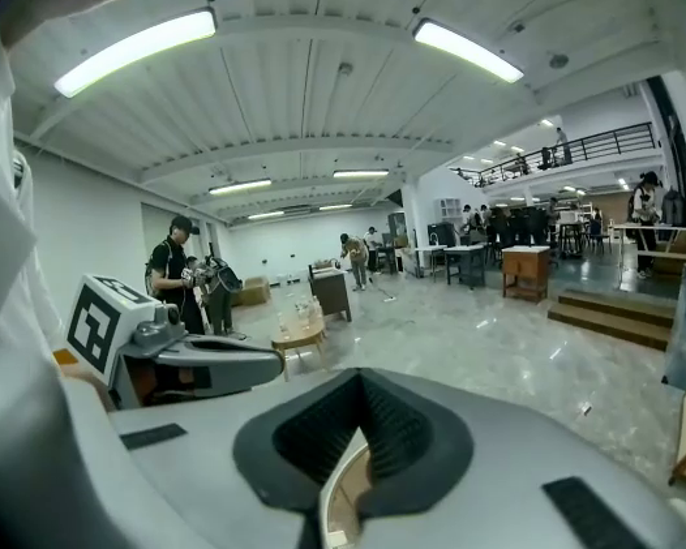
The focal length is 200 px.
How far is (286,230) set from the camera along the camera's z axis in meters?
5.063

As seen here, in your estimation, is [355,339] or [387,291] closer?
[355,339]

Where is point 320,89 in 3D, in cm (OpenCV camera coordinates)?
(-28.4, -191.6, 159.8)

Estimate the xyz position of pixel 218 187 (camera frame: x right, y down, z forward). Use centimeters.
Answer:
(-224.5, -152.9, 308.5)

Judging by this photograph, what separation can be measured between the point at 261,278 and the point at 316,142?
145.88 inches

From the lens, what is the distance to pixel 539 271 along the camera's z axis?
185.2cm

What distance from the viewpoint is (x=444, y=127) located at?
2.463 meters

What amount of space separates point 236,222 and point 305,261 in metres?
2.203

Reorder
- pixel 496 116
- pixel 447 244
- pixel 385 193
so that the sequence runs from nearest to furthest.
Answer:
pixel 496 116 → pixel 447 244 → pixel 385 193

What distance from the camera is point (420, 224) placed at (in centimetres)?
454.4

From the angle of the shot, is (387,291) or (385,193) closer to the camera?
(387,291)

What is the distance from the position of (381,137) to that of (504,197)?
360.5cm

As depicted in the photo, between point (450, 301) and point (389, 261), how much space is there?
2.535 m

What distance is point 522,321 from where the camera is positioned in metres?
1.698

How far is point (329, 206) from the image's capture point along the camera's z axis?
4.914m

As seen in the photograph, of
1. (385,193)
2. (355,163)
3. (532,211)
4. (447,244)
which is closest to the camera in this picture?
(532,211)

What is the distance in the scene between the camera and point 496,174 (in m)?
3.757

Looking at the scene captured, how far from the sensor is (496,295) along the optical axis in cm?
257.8

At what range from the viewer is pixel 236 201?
179.77 inches

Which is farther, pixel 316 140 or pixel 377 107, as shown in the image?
pixel 316 140

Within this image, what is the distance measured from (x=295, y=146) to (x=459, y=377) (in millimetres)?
3318

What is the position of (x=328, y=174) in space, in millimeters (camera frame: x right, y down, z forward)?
(-366, -2242, 4134)

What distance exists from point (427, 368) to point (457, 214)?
14.402ft
